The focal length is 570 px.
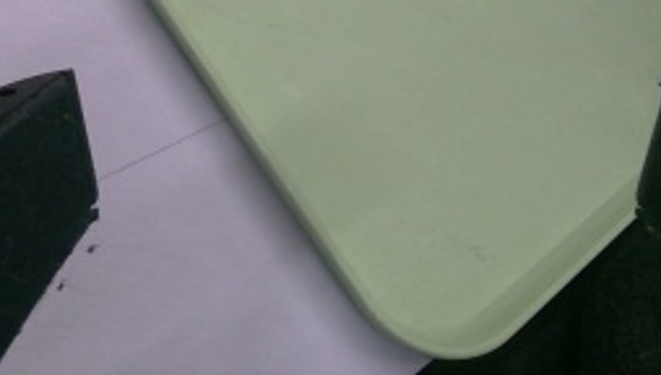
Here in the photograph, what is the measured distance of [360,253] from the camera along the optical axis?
18.9cm

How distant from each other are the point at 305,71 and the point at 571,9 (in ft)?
0.486

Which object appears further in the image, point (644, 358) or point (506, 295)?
point (644, 358)

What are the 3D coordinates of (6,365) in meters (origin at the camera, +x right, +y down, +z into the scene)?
(-0.085, 0.047, 0.151)

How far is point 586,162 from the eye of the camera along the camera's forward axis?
0.235 meters

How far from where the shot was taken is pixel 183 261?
17.5cm

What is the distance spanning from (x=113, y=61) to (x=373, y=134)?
0.319 feet

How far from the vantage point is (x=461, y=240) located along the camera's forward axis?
0.202 metres

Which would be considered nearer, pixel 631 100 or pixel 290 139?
pixel 290 139

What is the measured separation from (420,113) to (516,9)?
8.7cm

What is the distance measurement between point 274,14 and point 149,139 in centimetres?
7.2

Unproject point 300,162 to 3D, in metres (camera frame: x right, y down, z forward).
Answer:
(-0.010, -0.009, 0.196)

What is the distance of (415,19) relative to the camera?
23.9 cm

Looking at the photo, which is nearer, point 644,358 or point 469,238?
point 469,238

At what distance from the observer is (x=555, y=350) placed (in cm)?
24.9

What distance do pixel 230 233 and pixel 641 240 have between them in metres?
0.190

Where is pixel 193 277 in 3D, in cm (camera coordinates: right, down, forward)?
(-4.2, 2.7, 17.4)

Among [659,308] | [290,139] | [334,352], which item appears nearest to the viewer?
[334,352]

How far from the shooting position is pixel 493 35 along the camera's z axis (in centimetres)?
24.9

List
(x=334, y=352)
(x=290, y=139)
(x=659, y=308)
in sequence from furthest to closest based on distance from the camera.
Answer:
(x=659, y=308) > (x=290, y=139) > (x=334, y=352)

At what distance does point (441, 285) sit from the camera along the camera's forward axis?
0.633 feet

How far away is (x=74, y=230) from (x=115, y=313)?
0.286 feet

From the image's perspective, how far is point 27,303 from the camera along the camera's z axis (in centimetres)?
7.5
